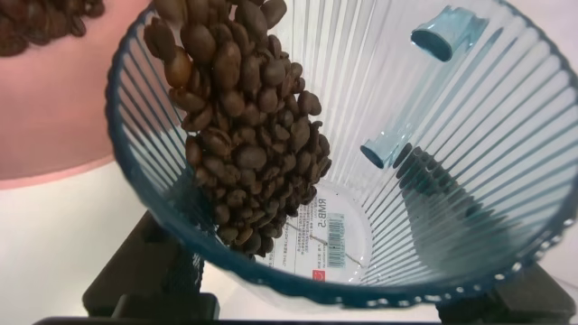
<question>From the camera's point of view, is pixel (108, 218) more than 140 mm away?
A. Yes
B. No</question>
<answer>A</answer>
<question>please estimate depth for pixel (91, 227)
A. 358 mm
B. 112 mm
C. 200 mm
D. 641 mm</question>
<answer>C</answer>
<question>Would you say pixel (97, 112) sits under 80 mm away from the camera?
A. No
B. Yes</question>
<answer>A</answer>
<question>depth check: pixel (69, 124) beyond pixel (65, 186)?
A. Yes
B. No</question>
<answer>B</answer>
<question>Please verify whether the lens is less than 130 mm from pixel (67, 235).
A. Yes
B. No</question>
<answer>B</answer>
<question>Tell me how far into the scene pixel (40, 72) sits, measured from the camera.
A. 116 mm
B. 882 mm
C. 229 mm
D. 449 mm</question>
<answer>A</answer>
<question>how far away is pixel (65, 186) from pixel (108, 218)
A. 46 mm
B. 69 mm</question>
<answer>A</answer>
